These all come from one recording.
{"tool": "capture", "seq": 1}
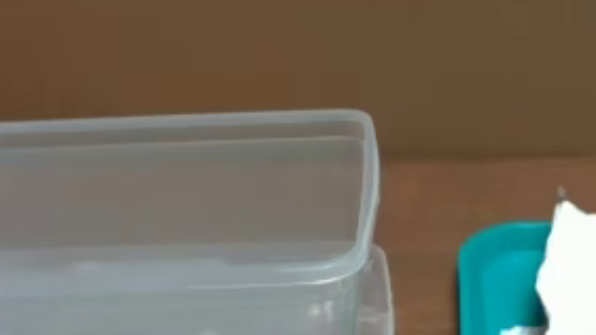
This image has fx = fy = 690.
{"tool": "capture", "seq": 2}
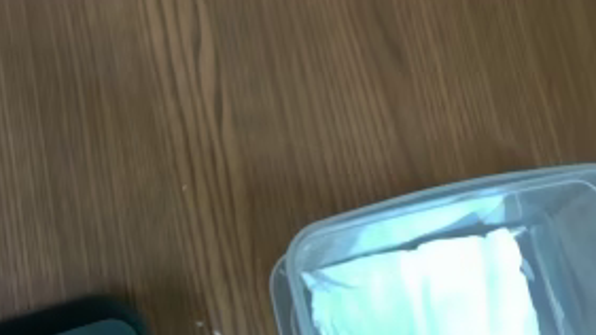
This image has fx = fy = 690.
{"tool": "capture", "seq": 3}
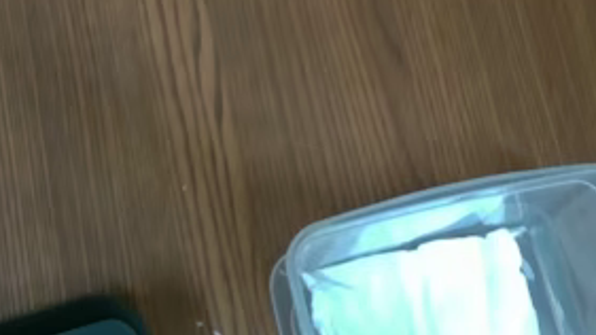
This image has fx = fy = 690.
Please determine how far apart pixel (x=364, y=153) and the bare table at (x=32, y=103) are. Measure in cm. Somewhere around 19.9cm.
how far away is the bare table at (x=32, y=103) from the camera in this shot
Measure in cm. That's 43.8cm.
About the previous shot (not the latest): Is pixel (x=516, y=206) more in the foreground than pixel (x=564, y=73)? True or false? true
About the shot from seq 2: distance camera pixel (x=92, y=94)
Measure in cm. It's about 44.2cm away.
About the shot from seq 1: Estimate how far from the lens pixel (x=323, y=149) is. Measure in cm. Roughly 43.2cm from the viewpoint.
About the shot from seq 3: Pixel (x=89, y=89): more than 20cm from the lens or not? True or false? true
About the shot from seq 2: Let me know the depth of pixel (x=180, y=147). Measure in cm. 43.7cm.
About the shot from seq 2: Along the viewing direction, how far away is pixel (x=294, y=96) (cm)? 45.5cm or so.
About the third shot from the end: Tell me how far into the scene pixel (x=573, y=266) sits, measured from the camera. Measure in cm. It's roughly 35.4cm from the lens.
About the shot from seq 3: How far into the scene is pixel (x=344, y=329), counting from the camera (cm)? The depth is 39.6cm.
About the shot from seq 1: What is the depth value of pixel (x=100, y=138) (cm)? Roughly 45.0cm from the viewpoint.
